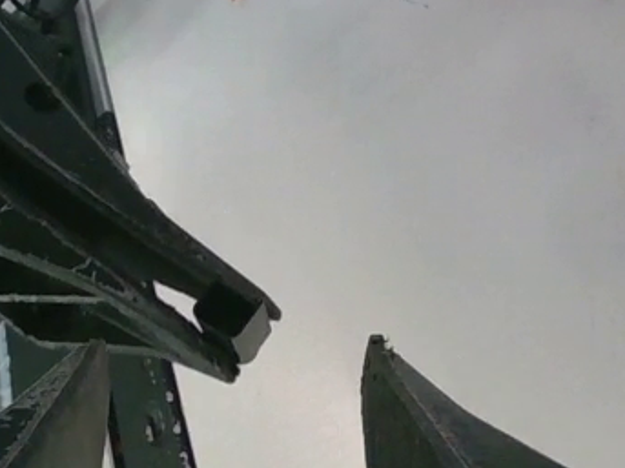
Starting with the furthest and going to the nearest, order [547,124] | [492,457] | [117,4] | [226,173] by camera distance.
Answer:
[117,4], [226,173], [547,124], [492,457]

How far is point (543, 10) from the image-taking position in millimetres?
352

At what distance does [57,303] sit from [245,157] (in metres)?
0.222

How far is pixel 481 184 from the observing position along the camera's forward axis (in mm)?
339

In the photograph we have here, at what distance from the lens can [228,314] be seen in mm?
184

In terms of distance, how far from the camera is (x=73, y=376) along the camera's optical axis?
117 millimetres

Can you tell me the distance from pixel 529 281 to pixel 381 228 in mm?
74

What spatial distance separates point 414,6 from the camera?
392mm

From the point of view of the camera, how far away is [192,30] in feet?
1.585

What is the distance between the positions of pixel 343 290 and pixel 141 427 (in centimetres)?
13.2

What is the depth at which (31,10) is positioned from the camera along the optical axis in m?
0.565

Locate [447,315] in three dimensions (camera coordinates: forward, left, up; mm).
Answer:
(328, -55, -34)

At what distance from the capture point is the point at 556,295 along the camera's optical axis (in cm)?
30.6

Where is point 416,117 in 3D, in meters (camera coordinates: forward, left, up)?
(0.370, -0.047, 0.053)

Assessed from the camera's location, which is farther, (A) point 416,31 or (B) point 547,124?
(A) point 416,31

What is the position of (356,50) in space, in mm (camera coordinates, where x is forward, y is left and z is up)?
(404, -21, 92)

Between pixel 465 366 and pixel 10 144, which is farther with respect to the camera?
pixel 465 366

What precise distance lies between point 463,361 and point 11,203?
7.75 inches

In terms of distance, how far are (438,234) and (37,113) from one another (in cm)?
19.8

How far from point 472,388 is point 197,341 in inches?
6.29

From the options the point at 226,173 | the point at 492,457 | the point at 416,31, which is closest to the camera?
the point at 492,457

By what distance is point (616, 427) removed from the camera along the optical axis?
27.9 centimetres

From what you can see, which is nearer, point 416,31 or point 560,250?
point 560,250
